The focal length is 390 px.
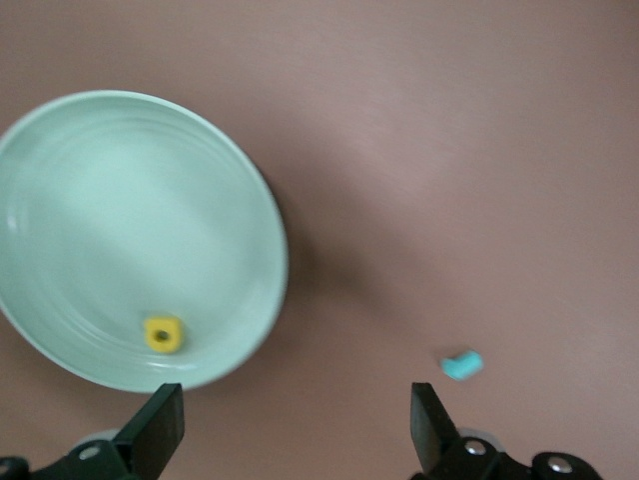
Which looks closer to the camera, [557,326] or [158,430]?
[158,430]

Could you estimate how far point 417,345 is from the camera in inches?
11.04

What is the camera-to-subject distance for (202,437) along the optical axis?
30.7cm

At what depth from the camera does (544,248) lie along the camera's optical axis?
0.26 meters

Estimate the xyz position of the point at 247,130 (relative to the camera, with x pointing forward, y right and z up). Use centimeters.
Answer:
(24.6, -4.8, 7.2)

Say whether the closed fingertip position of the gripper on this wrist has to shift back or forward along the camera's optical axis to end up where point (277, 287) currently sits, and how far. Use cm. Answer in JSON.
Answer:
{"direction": "forward", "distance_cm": 8.2}

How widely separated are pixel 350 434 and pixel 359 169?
20.4 cm

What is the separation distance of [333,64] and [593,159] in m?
0.17

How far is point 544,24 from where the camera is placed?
8.87 inches

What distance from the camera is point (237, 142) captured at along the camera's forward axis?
0.815 feet

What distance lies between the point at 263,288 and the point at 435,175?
0.13 metres

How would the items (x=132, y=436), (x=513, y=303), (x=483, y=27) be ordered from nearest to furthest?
(x=132, y=436) < (x=483, y=27) < (x=513, y=303)

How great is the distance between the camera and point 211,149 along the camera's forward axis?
0.784ft

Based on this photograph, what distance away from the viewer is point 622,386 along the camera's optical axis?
283 millimetres

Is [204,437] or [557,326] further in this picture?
[204,437]

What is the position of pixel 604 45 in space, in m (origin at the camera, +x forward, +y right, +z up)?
(0.227, 0.167, 0.117)

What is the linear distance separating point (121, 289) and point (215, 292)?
0.07 meters

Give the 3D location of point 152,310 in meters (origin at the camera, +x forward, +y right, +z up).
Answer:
(0.274, -0.121, -0.047)

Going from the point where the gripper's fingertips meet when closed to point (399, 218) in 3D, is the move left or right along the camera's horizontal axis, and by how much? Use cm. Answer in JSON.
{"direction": "right", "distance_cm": 6.2}

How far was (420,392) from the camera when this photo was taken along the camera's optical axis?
0.451ft

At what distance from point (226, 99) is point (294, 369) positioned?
0.19m

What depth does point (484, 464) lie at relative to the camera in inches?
3.82

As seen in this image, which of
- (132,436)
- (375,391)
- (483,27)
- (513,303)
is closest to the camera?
(132,436)

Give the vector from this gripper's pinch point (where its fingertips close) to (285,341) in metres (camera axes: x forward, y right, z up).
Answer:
(0.119, -0.017, -0.009)

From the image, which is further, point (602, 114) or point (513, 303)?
point (513, 303)

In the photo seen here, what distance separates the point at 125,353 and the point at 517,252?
0.28 meters

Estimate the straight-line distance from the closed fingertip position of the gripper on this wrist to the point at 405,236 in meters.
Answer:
0.14
